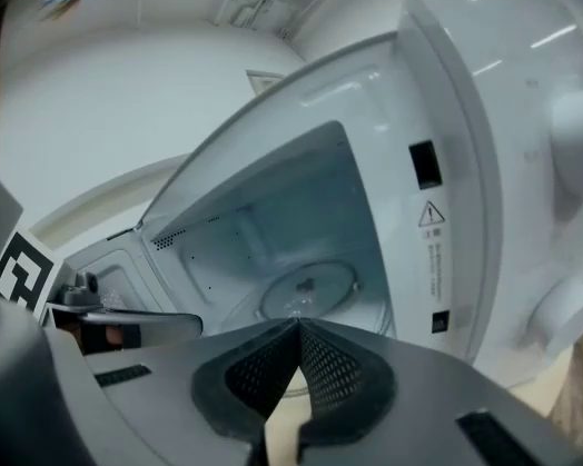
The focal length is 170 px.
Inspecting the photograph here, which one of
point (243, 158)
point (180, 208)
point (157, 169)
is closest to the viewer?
point (243, 158)

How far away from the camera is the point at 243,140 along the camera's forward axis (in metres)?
0.095

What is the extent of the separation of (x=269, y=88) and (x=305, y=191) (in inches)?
10.79

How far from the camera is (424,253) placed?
0.073 metres

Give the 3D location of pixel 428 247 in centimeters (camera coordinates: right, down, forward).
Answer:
(7.1, 0.7, 7.1)

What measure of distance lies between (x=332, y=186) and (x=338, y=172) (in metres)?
0.029

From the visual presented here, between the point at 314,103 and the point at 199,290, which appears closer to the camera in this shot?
the point at 314,103

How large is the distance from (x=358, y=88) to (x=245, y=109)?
0.064 meters

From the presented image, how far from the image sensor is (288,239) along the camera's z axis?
1.347 feet

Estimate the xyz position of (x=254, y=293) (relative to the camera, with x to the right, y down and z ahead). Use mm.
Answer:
(-77, 122, 328)

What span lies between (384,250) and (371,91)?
8.1 centimetres

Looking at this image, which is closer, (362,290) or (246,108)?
(246,108)

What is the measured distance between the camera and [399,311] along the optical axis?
0.090m

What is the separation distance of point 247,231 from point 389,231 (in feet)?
1.174

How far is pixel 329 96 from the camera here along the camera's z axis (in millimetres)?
68

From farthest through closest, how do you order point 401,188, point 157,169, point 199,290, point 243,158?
point 157,169 → point 199,290 → point 243,158 → point 401,188

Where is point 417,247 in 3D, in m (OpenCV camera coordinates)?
(0.066, 0.007, 0.074)

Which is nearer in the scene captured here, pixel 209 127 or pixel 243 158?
pixel 243 158

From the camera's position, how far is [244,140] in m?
0.095

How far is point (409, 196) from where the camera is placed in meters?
0.069

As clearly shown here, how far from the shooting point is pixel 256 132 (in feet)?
0.294

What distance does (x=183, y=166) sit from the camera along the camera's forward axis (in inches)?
4.92

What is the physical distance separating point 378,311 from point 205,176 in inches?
8.00
